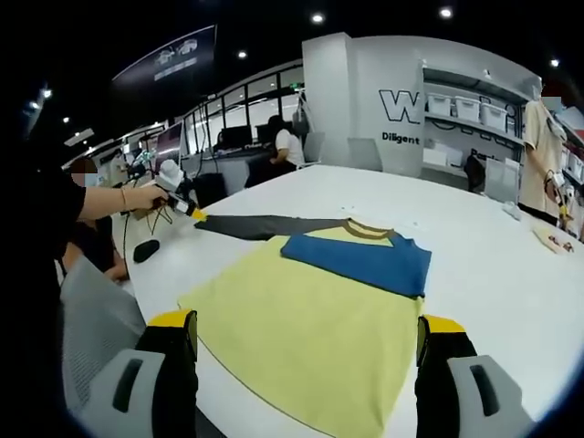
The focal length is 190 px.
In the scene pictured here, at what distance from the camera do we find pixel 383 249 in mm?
381

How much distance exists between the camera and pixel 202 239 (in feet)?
1.561

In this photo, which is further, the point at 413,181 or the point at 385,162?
the point at 385,162

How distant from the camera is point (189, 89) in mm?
3362

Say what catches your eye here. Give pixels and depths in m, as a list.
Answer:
- blue sleeve [360,260]: 0.359 m
- yellow garment [301,328]: 0.243 m
- brown collar [370,230]: 0.456 m

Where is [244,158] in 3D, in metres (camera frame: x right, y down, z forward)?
(-0.680, -0.817, 2.054)

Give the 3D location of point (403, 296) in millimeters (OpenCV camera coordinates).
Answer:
(167, 111, 273)

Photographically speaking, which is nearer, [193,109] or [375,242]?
[375,242]

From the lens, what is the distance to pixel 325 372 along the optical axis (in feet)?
0.596

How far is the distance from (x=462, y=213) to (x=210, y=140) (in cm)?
589.4

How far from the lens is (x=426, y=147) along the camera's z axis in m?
1.700

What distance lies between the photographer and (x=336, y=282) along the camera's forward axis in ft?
1.044

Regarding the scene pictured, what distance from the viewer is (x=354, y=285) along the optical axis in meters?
0.310

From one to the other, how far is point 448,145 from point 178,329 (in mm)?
2794

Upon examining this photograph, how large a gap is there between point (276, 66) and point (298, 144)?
2.409 meters

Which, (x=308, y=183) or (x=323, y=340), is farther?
(x=308, y=183)

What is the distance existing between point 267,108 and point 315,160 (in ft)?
7.807

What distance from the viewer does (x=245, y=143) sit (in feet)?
9.017
